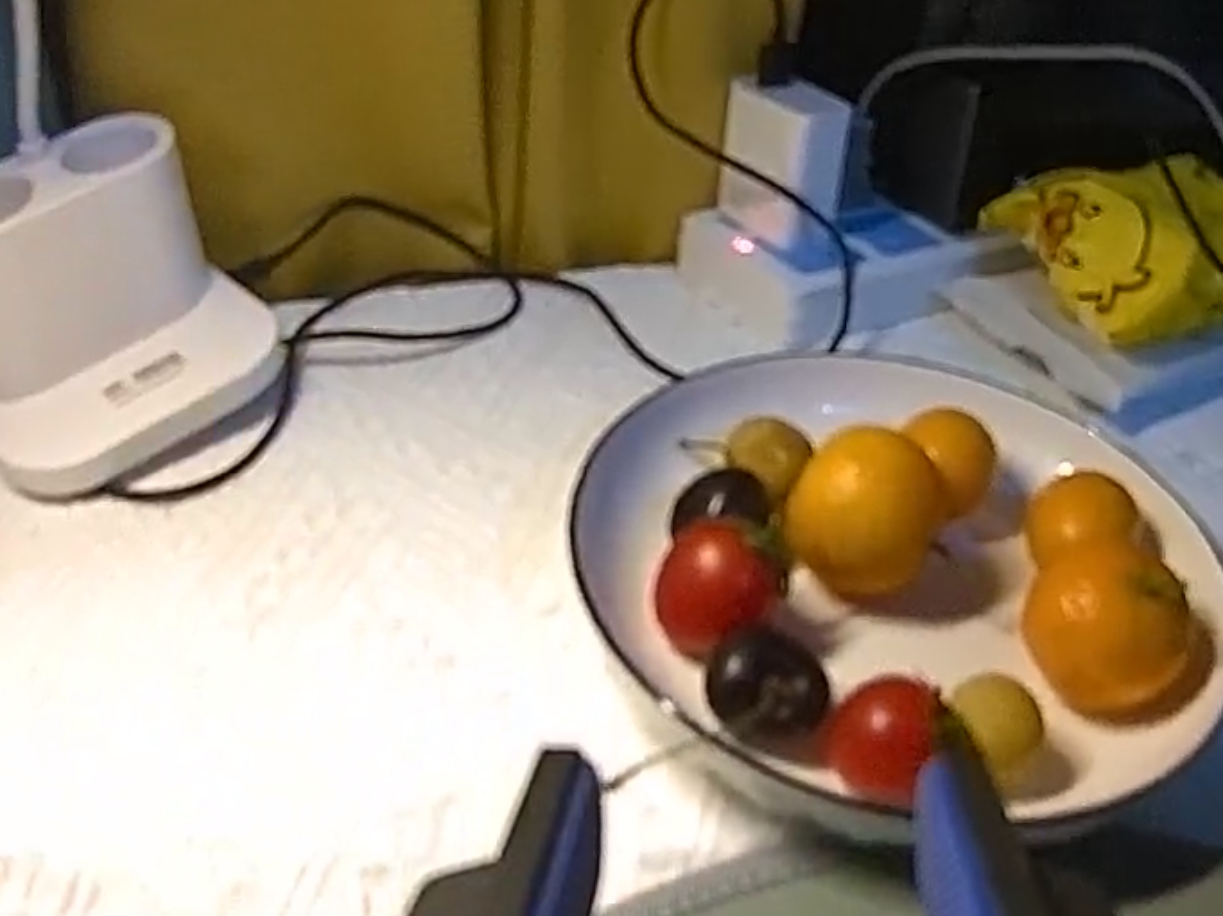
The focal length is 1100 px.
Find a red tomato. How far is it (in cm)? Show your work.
Location: (714, 588)
Edges: (656, 618), (759, 550)
Size in the image = √((759 − 656)² + (618 − 550)²) = 123 px
True size ≈ 2.9 cm
Depth = focal length × true size / size in the image = 1100 × 2.9 / 123 = 25.9 cm
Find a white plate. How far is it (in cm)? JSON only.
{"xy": [953, 628], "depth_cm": 28.7}
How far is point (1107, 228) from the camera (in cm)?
39.2
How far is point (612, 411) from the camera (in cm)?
35.8
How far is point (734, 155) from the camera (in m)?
0.408
